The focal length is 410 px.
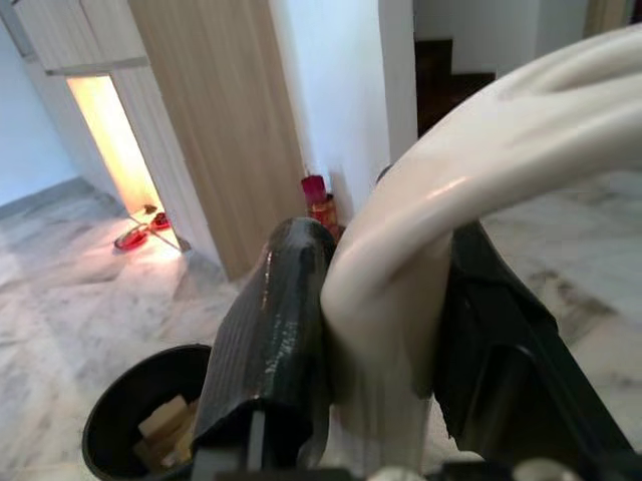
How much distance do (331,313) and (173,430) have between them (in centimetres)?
94.0

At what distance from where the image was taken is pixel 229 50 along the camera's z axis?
46.95 inches

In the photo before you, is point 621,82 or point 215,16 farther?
point 215,16

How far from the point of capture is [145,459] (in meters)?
0.835

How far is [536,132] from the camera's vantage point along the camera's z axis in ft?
0.231

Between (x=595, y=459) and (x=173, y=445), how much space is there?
3.132 feet

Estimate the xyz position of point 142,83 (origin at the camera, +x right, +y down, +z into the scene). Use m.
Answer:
(-0.506, -0.434, 1.157)

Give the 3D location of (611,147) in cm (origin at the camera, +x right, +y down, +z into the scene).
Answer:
(4.6, -1.4, 6.3)

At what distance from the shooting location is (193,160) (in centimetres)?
122.0

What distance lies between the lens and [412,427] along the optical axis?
8.0cm

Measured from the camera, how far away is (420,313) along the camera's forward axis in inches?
2.50

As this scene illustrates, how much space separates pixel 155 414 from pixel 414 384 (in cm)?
92.9

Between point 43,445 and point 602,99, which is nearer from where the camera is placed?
point 602,99

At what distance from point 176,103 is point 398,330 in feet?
3.975

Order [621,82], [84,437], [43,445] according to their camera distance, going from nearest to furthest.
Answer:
[621,82] < [84,437] < [43,445]

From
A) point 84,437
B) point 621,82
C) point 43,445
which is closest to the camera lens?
point 621,82

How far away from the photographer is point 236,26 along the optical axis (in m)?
1.185

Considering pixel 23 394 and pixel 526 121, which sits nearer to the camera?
pixel 526 121

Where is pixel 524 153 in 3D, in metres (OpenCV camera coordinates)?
(0.036, -0.014, 0.071)

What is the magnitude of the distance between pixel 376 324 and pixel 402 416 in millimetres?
25

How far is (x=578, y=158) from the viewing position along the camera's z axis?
6.7 centimetres

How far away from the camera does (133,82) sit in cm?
120.6

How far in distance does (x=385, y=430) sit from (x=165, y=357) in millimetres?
871
